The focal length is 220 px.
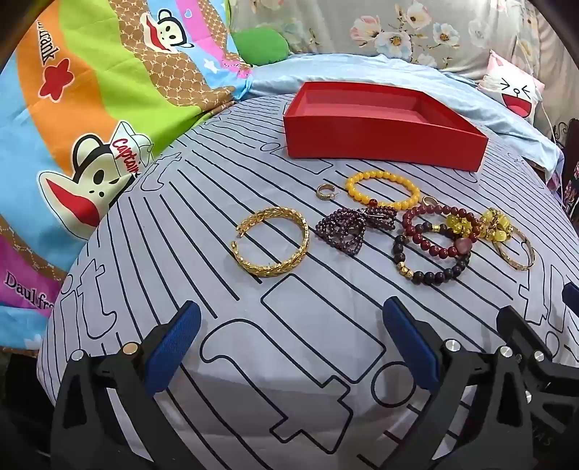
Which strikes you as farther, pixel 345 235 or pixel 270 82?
pixel 270 82

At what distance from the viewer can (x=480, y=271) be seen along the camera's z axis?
4.74 inches

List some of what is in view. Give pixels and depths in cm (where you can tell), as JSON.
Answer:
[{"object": "light blue sheet", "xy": [470, 104]}, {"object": "orange bead bracelet", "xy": [383, 189]}, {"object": "open red box", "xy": [380, 139], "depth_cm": 19.9}, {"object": "smiley pillow", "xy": [513, 90]}, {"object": "thin gold bangle", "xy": [515, 252]}, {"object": "gold leaf cuff", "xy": [272, 241], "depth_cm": 16.3}]

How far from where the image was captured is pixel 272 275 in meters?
0.14

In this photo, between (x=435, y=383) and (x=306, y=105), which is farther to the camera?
(x=306, y=105)

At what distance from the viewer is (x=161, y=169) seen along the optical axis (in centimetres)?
26.3

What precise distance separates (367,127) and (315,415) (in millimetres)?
232

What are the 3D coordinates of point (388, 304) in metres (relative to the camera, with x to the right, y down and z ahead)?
(0.052, 0.037, 0.106)

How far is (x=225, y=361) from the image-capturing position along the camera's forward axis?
0.11 meters

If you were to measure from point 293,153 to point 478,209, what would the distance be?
8.10 inches

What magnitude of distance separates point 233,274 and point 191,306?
0.04 metres

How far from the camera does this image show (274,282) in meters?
0.14

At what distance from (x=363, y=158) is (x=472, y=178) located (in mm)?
141

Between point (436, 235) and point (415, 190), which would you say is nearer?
point (436, 235)

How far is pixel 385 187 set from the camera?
0.631ft

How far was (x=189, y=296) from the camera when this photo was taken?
0.14 meters

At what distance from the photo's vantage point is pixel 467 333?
0.09 meters

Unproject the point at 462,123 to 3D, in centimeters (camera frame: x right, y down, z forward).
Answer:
(23.6, -15.3, 20.6)
